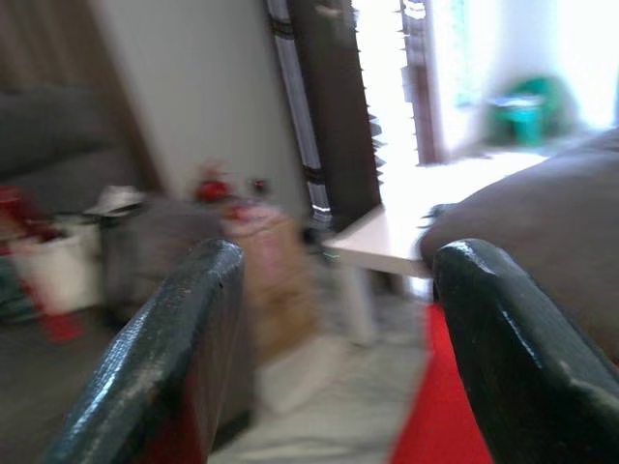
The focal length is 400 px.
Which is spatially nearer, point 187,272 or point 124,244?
point 187,272

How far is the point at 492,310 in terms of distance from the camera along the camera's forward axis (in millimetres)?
71

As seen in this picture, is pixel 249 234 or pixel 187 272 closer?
pixel 187 272

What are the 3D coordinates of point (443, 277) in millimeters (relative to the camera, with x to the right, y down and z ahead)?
(33, 11, 98)

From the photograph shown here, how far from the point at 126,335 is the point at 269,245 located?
108.7 cm

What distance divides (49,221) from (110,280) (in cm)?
34.9

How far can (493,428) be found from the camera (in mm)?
73

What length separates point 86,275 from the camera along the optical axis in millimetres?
850

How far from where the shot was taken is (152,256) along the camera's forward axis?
2.566 ft

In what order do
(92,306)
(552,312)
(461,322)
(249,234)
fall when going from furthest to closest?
(249,234) → (92,306) → (461,322) → (552,312)

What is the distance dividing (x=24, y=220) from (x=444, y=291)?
2.771 ft

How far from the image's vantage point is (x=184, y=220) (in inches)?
33.09

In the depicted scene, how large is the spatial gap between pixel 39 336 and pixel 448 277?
942mm

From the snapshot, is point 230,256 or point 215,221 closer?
point 230,256

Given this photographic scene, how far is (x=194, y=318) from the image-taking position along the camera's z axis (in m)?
0.063

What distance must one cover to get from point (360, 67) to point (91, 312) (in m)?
0.936

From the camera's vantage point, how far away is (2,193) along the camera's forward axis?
2.248ft

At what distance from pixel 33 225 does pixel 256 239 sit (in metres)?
0.526

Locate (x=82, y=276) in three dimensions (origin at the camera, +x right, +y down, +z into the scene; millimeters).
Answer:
(-499, 92, 847)

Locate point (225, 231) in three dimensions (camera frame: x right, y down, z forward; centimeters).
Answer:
(-18.9, -0.7, 85.5)

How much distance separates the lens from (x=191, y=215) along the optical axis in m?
0.858

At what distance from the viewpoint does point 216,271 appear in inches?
3.05

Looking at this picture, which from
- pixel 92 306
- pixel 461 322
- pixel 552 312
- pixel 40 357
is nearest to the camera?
pixel 552 312
